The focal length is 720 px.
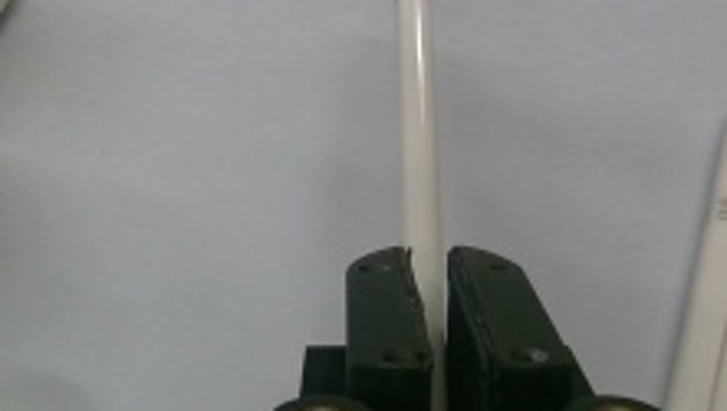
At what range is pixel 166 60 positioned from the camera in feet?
0.676

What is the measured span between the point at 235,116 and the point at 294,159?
0.075ft

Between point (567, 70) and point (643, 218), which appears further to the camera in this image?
point (567, 70)

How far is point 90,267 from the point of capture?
171mm

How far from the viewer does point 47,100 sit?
204 mm

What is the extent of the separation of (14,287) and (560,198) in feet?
0.427

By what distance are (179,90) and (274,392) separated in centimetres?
9.3

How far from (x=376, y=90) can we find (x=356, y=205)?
1.39 inches

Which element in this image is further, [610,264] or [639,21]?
[639,21]

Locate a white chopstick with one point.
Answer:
[419, 83]

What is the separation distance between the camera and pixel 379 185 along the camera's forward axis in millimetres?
172

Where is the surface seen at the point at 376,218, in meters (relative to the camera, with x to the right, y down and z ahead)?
(0.003, 0.003, 0.166)

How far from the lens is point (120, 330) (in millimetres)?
160

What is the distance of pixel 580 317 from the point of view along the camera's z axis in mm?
146

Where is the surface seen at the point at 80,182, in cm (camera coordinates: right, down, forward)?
(-7.3, -0.6, 18.6)

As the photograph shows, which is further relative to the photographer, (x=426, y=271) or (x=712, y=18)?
(x=712, y=18)

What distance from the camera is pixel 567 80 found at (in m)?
0.181

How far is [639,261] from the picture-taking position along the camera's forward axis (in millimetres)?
151
